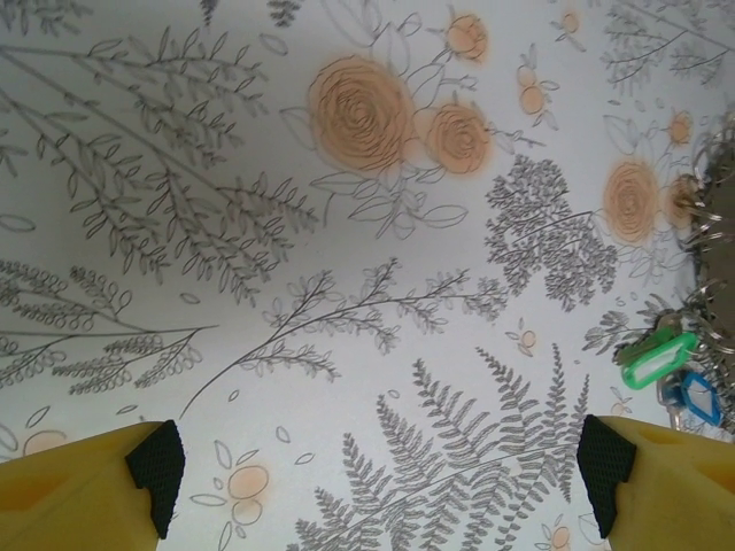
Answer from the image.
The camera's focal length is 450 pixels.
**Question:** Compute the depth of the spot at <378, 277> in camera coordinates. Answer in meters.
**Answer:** 0.162 m.

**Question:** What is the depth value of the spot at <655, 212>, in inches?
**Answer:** 9.0 in.

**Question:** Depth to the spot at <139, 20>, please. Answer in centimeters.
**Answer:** 12.5 cm.

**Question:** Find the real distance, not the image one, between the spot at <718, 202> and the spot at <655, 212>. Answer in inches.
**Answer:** 2.0 in.

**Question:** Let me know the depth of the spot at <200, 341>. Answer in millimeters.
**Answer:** 137 mm.

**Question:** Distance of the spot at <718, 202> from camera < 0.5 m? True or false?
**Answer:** True.

